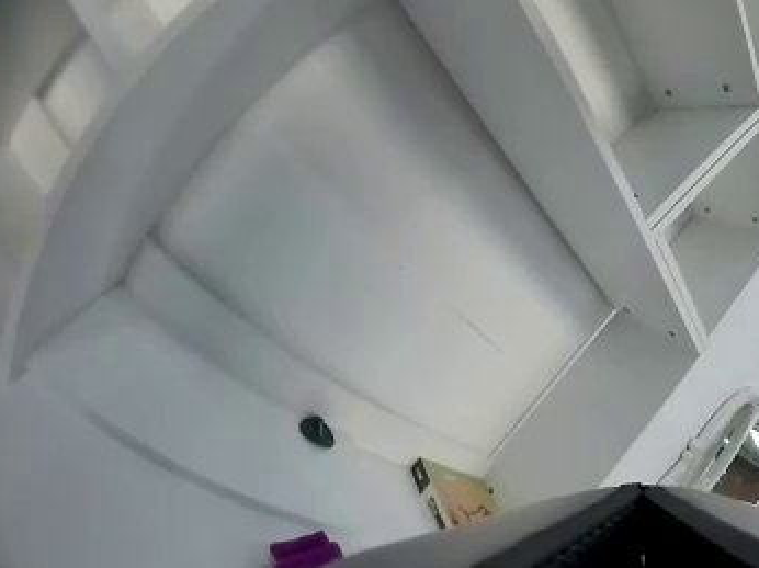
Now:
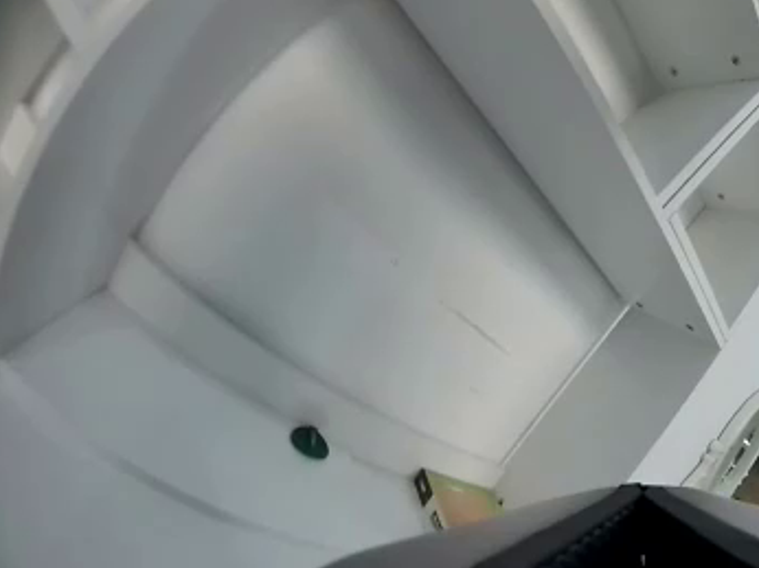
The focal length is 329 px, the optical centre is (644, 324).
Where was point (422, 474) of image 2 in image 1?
[419, 463]
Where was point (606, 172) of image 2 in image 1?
[602, 196]
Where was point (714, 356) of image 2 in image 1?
[693, 361]
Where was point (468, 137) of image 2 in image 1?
[473, 150]
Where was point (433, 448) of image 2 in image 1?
[429, 439]
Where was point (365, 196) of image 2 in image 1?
[376, 203]
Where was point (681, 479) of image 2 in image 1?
[662, 474]
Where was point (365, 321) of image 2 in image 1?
[372, 319]
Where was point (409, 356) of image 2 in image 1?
[411, 352]
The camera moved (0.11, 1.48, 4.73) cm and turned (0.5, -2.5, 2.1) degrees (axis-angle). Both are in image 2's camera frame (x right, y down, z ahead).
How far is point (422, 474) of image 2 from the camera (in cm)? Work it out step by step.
Same point in image 1: (419, 463)
Lens distortion: too large to triangulate
Estimated depth ≈ 45.4 cm
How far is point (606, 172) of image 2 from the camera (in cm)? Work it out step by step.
Same point in image 1: (602, 196)
Lens distortion: too large to triangulate
Estimated depth ≈ 32.6 cm
